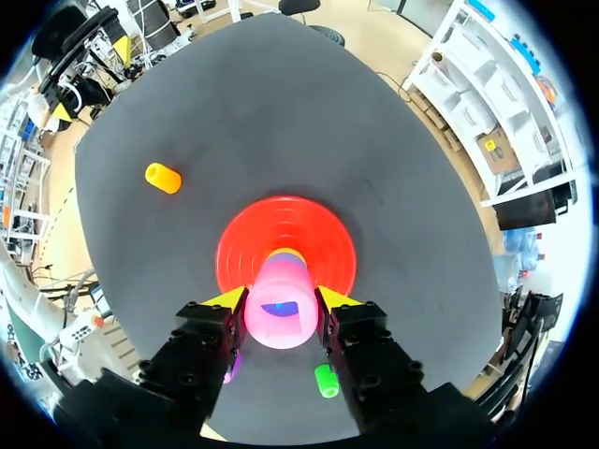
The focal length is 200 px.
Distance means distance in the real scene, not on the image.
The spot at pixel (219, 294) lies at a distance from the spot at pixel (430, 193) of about 347 millimeters.
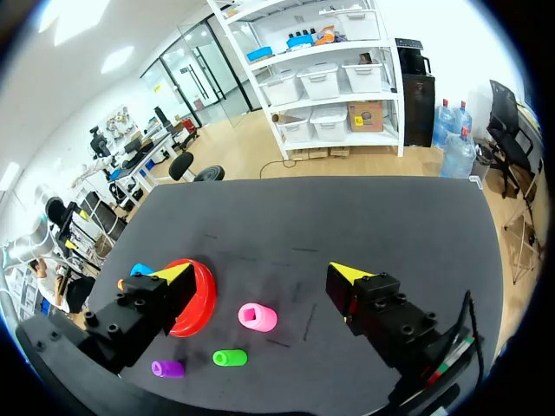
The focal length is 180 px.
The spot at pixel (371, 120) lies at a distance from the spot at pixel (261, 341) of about 1597 millimeters.
